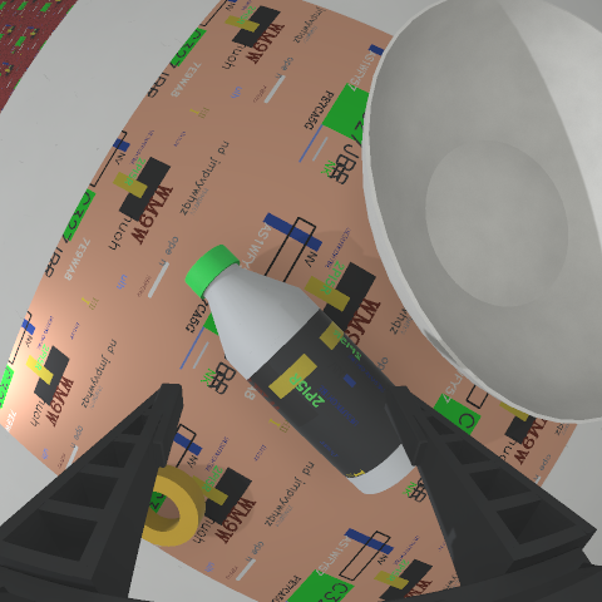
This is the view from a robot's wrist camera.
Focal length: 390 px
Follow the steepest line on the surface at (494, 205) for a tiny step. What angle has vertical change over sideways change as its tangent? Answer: 0 deg
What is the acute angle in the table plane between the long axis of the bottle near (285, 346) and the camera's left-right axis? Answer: 45 deg
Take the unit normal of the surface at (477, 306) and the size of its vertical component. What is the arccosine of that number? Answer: 39 deg
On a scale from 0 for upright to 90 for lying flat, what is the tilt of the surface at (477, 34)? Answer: 16 deg
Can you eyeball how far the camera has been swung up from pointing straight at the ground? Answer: 2 deg
